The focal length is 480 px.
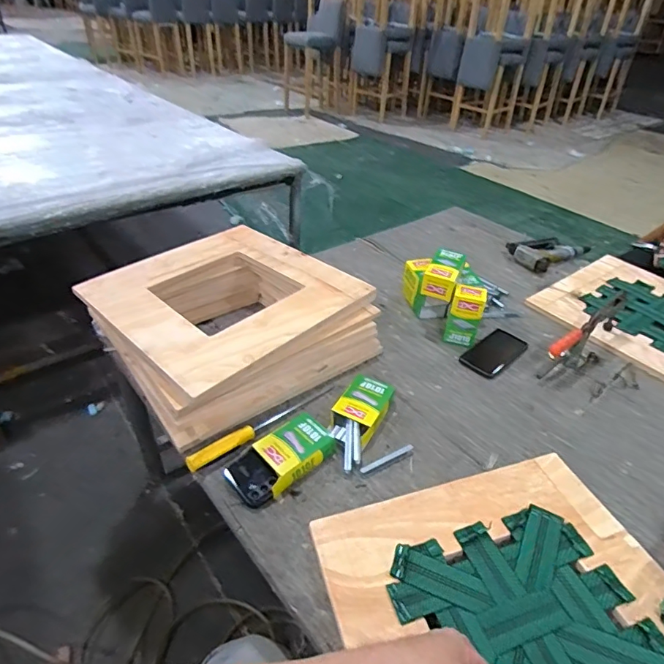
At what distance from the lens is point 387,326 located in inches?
42.54

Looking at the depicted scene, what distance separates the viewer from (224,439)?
74.9 cm

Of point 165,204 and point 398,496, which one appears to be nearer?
point 398,496

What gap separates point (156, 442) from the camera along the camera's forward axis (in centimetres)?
126.9

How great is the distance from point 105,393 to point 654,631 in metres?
1.543

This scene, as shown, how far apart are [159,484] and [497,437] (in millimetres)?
930

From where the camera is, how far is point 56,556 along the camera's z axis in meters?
1.145

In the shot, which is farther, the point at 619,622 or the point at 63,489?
the point at 63,489

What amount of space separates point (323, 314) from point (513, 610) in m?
0.531

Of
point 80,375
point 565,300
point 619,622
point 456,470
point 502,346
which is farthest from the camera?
point 80,375

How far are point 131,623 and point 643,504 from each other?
105.2 cm

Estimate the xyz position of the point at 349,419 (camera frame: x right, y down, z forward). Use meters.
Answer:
(0.029, 0.146, 0.801)

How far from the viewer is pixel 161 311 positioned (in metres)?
0.851

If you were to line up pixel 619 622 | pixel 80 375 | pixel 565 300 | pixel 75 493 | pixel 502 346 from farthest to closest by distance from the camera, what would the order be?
pixel 80 375, pixel 75 493, pixel 565 300, pixel 502 346, pixel 619 622

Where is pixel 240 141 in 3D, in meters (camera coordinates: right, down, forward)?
(-0.345, -0.715, 1.803)

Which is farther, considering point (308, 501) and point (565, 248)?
point (565, 248)

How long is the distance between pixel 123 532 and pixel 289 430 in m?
0.702

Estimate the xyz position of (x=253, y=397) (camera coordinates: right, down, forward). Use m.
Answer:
(-0.133, 0.110, 0.810)

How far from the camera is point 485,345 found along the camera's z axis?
1006mm

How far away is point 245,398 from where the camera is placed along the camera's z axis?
80.0 cm

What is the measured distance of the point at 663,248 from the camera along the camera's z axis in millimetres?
1320

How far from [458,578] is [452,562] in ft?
0.073

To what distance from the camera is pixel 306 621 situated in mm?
583
